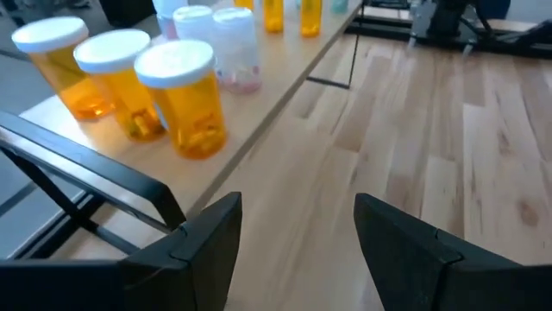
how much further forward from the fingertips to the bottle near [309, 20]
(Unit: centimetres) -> about 24.8 centimetres
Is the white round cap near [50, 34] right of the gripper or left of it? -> left
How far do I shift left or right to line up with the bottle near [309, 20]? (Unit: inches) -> right by 0.9 inches
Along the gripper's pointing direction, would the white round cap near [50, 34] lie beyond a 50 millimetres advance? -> yes
